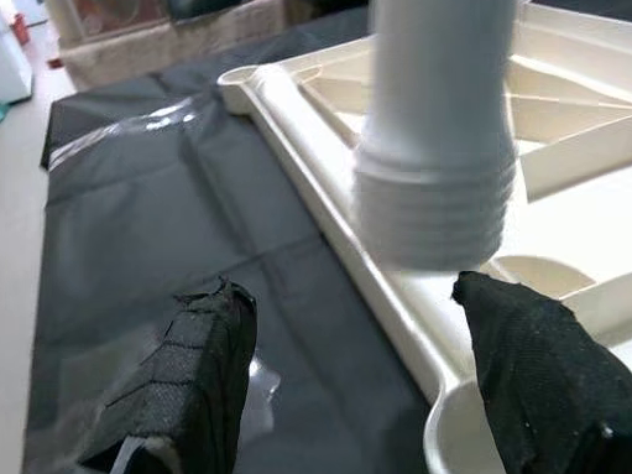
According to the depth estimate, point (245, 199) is 401 millimeters from the camera.
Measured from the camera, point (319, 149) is 377 millimeters away.
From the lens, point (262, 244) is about 345 millimeters away.
